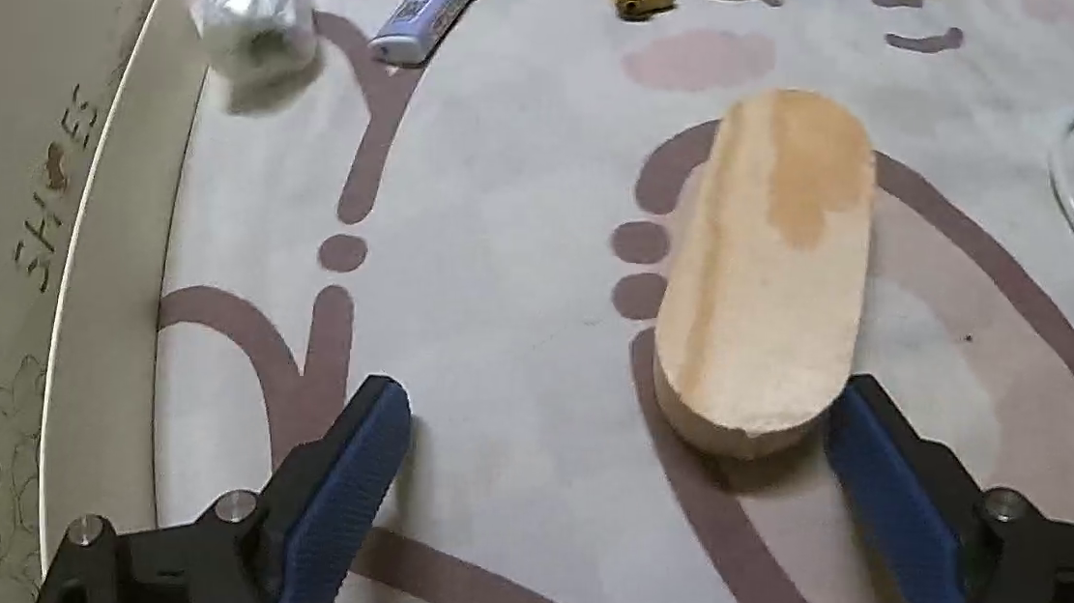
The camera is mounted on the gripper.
### Measured side to side, is the oval pale wooden block at pixel column 763, row 300 larger than 78 mm? Answer yes or no.
no

### Checking: how far is the oval pale wooden block at pixel column 763, row 300 from my camera right now?
about 109 mm

